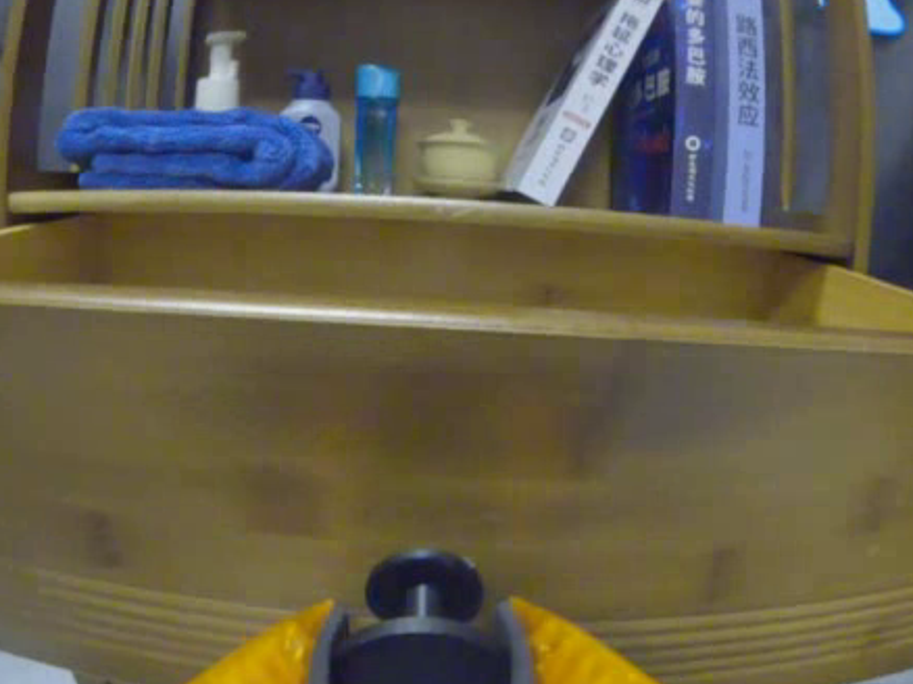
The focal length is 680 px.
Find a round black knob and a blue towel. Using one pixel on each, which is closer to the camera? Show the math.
Round black knob: at (426, 580), depth ≈ 14.5 cm
Blue towel: at (138, 149), depth ≈ 39.4 cm
Comparison: 14.5 < 39.4
Answer: round black knob
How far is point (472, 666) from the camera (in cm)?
11.3
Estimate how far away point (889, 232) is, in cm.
81.5
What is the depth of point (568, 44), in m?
0.674
